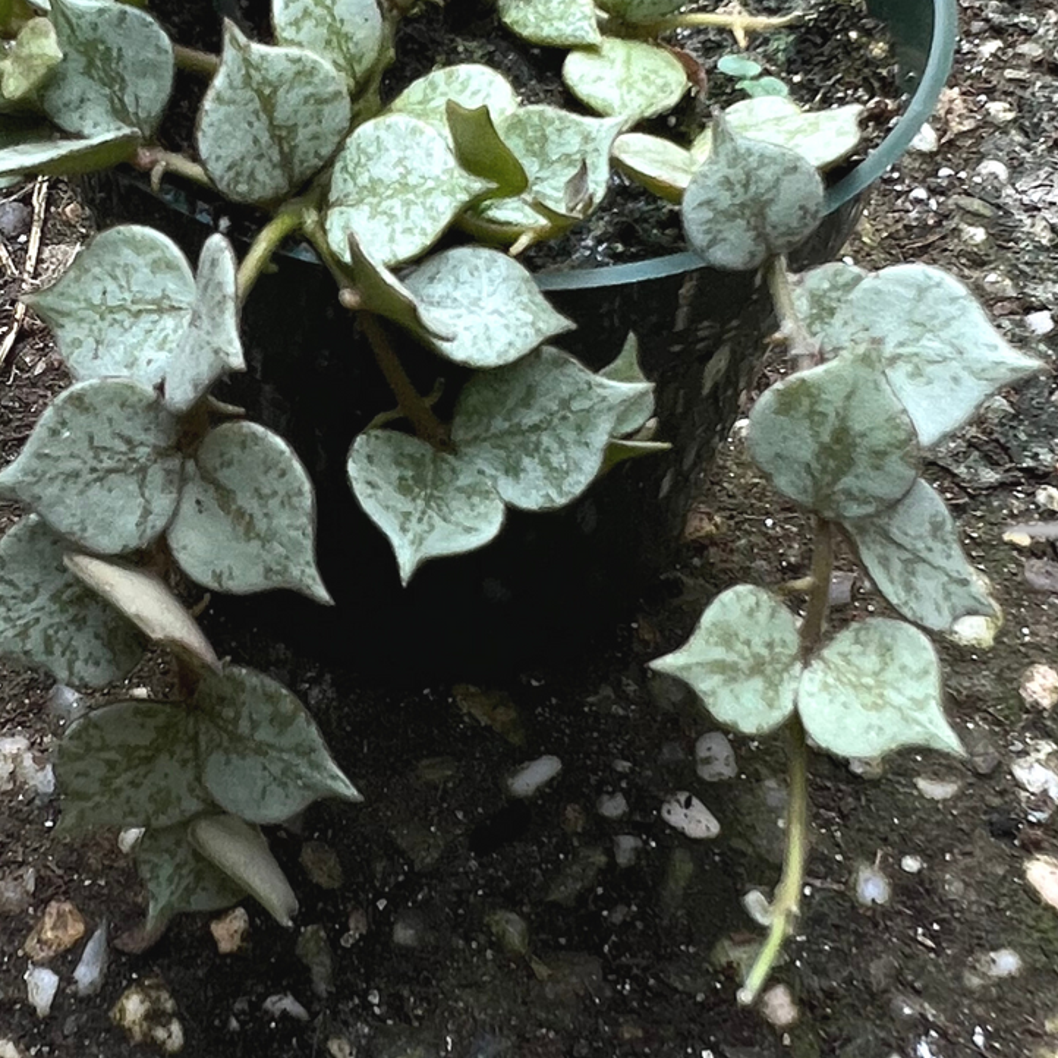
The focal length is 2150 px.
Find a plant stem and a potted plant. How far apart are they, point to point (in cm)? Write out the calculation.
Plant stem: pixel (797, 783), depth: about 31.1 cm
Potted plant: pixel (427, 265), depth: about 30.4 cm
Gap in the image plane: about 9.2 cm
Depth gap = 31.1 - 30.4 = 0.7 cm
Distance = sqrt(gap in the image plane^2 + depth gap^2) = sqrt(9.2^2 + 0.7^2) = 9.2 cm
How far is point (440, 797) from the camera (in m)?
0.398
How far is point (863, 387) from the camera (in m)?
0.288
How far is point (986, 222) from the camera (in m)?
0.502
